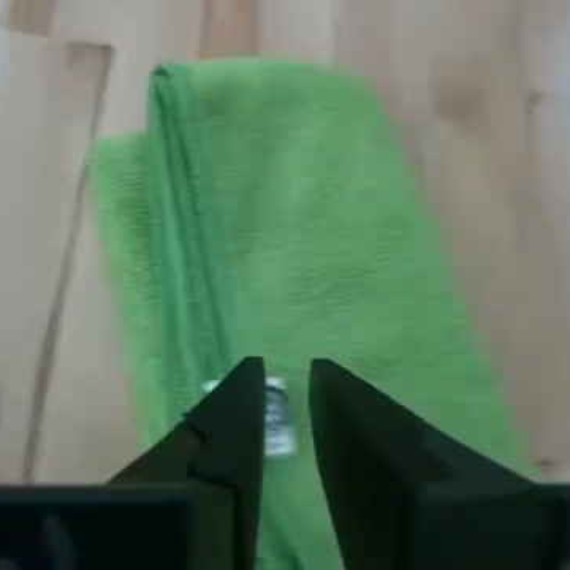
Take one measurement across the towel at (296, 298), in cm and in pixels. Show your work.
Actual span ≈ 11.7 cm
Edges: (130, 363), (439, 243)
Span in pixels = √((439 − 130)² + (363 − 243)²) = 331 px
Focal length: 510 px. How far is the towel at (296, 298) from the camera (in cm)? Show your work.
Depth = focal length × actual span ÷ span in pixels = 510 × 11.7 ÷ 331 = 18.0 cm
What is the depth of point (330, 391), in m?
0.088
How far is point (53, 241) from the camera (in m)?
0.166
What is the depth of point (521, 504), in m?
0.039
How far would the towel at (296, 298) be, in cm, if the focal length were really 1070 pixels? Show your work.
Depth = focal length × actual span ÷ span in pixels = 1070 × 11.7 ÷ 331 = 37.8 cm
